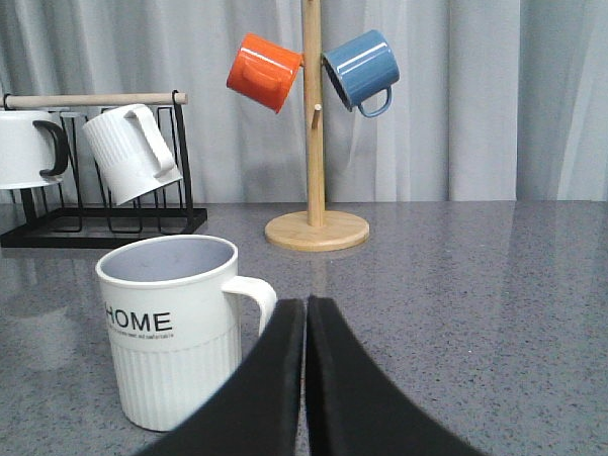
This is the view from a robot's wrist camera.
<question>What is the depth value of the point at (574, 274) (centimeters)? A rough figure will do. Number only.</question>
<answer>50</answer>
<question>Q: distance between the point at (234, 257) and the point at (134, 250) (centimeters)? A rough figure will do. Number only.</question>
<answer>8</answer>
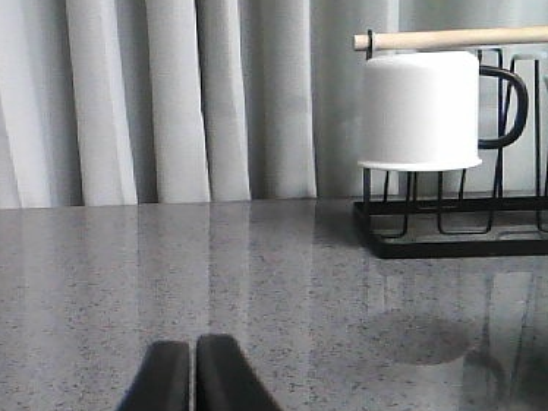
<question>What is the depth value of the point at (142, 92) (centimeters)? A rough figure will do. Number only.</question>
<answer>78</answer>
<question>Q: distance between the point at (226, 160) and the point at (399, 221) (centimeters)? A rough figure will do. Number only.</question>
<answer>21</answer>
